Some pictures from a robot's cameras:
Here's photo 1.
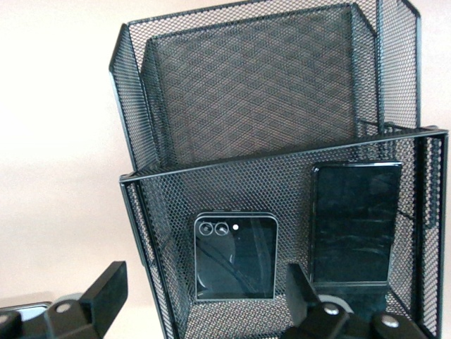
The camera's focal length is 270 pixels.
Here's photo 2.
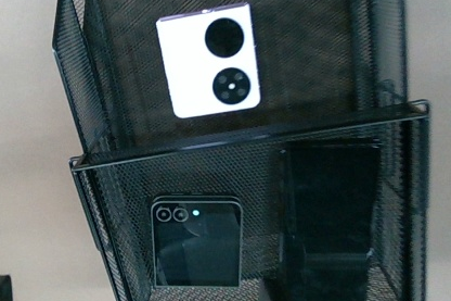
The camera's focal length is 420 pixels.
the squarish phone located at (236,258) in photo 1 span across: 3 inches
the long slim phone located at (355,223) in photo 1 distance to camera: 9 inches
